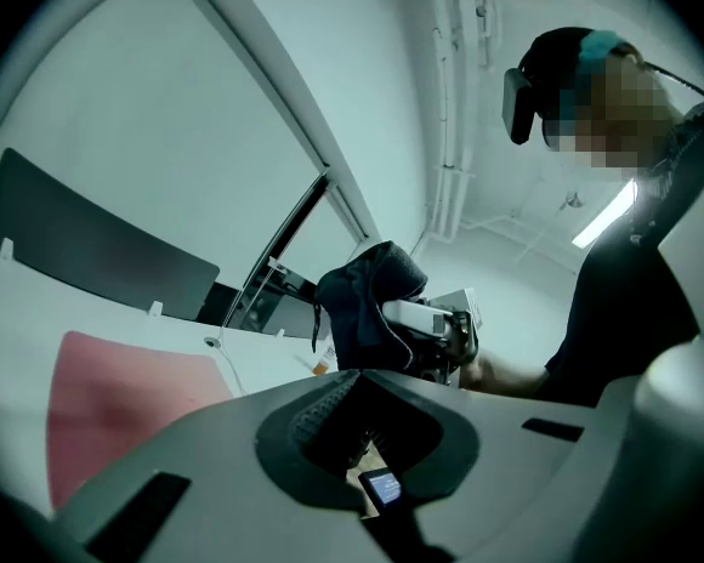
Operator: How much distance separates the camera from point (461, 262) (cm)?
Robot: 237.7 cm
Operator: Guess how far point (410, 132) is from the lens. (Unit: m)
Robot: 1.233 m
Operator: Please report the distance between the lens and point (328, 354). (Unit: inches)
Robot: 35.0 in
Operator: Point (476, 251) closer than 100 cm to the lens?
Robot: no
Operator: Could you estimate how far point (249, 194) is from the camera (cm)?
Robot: 75.5 cm
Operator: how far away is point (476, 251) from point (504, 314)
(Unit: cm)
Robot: 97.7 cm
